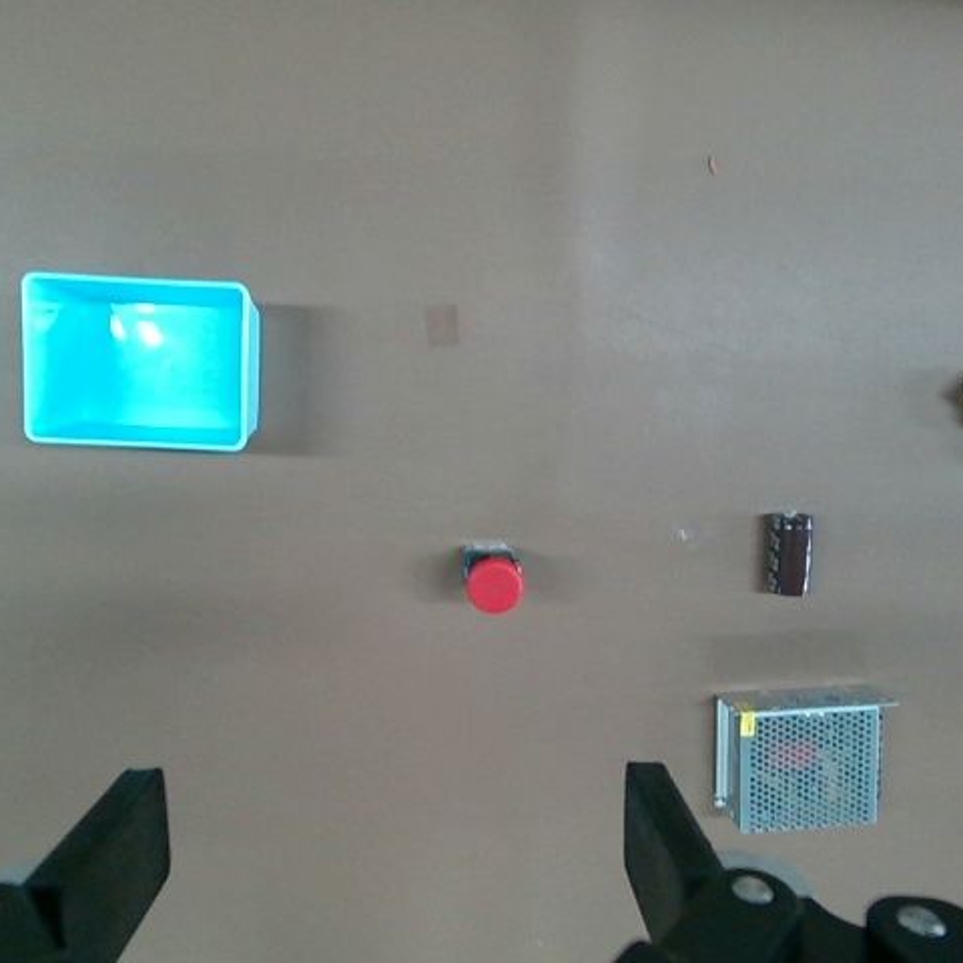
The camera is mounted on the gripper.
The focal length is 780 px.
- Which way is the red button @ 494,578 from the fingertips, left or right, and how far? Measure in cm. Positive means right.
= +4.0
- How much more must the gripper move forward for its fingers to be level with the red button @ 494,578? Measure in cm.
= 36.3
